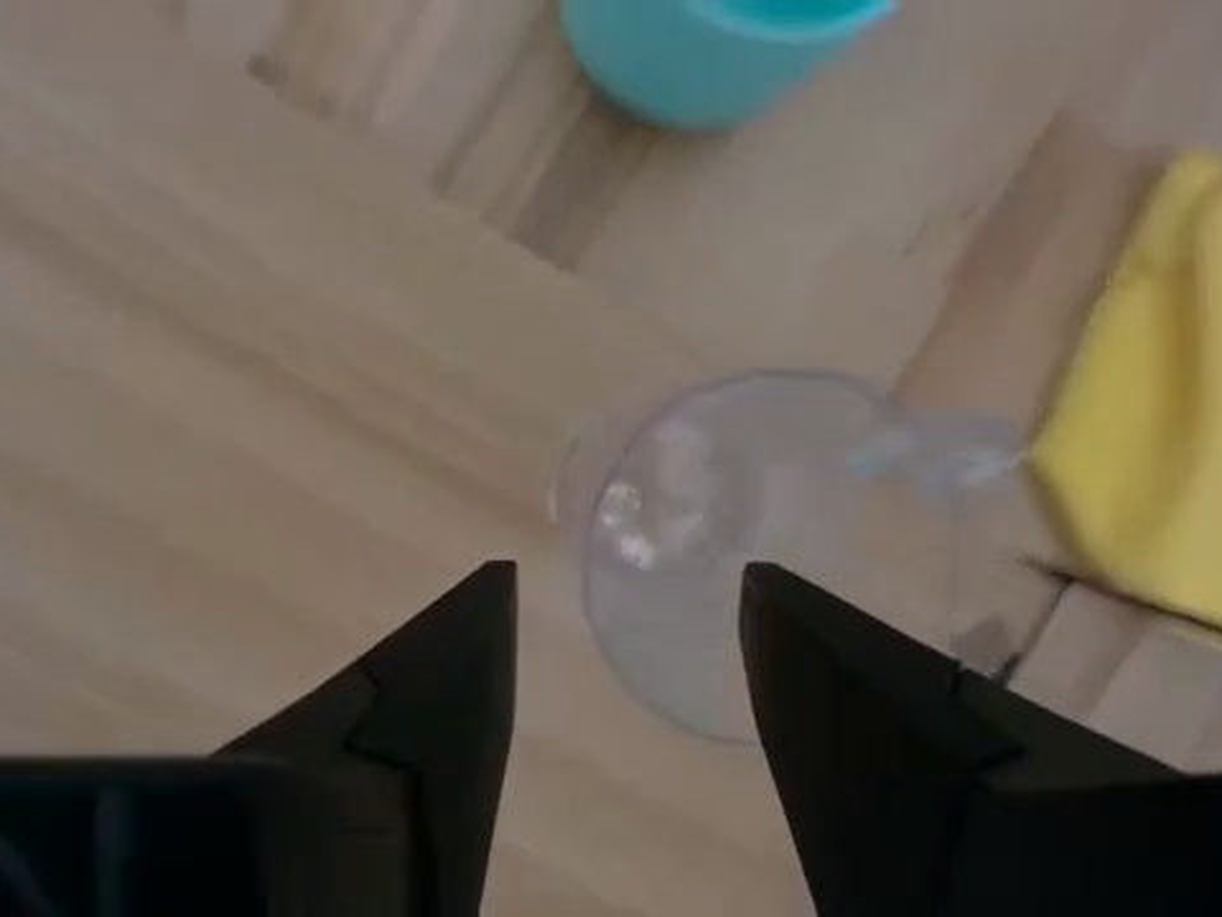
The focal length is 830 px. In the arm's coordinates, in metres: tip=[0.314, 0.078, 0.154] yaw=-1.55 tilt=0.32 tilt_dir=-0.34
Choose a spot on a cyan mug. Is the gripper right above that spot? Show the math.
Cyan mug: at (698, 62)
Going straight down, the gripper lands at: (551, 513)
Gap right in the image ≈ 0.033 m
Gap up in the image ≈ 0.113 m
Image right, in the arm's axes = (cos(yaw), sin(yaw)) = (cos(-1.55), sin(-1.55)) = (0.021, -1.000)
Image up, in the arm's axes = (-sin(yaw), cos(yaw)) = (1.000, 0.021)
Move = gap right × image right + gap up × image up = 0.033 × (0.021, -1.000) + 0.113 × (1.000, 0.021) = (0.114, -0.031) m
Target = tip + move = (0.314, 0.078) + (0.114, -0.031) = (0.428, 0.047) m
Length of the move = √(0.114² + (-0.031)²) = 0.118 m
Lined up (within 0.02 m)? 0.118 ≥ 0.02, so no
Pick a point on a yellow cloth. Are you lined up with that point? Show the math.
Yellow cloth: at (1202, 457)
Going straight down, the gripper lands at: (551, 513)
Gap right in the image ≈ 0.220 m
Gap up in the image ≈ 0.013 m
Image right, in the arm's axes = (cos(yaw), sin(yaw)) = (cos(-1.55), sin(-1.55)) = (0.021, -1.000)
Image up, in the arm's axes = (-sin(yaw), cos(yaw)) = (1.000, 0.021)
Move = gap right × image right + gap up × image up = 0.220 × (0.021, -1.000) + 0.013 × (1.000, 0.021) = (0.018, -0.220) m
Target = tip + move = (0.314, 0.078) + (0.018, -0.220) = (0.332, -0.142) m
Length of the move = √(0.018² + (-0.220)²) = 0.221 m
Lined up (within 0.02 m)? 0.221 ≥ 0.02, so no
